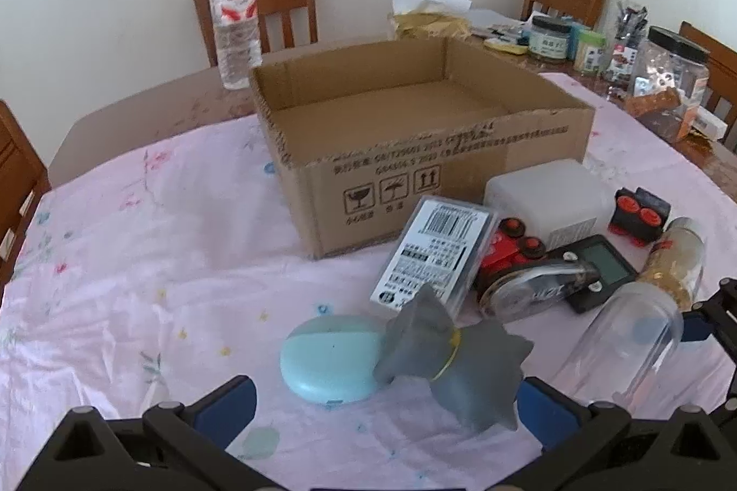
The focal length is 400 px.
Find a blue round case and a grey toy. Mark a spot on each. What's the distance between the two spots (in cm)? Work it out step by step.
Blue round case: pixel (331, 362), depth ≈ 19.6 cm
Grey toy: pixel (449, 362), depth ≈ 17.4 cm
Offset in the image plane ≈ 5.6 cm
Depth offset = 19.6 - 17.4 = 2.2 cm
Distance = √(offset in the image plane² + depth offset²) = √(5.6² + 2.2²) = 6.0 cm
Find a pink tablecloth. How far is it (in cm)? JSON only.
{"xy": [150, 257], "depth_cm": 27.1}
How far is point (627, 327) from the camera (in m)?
0.176
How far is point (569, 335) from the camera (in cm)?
22.8
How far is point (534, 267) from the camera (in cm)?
21.8
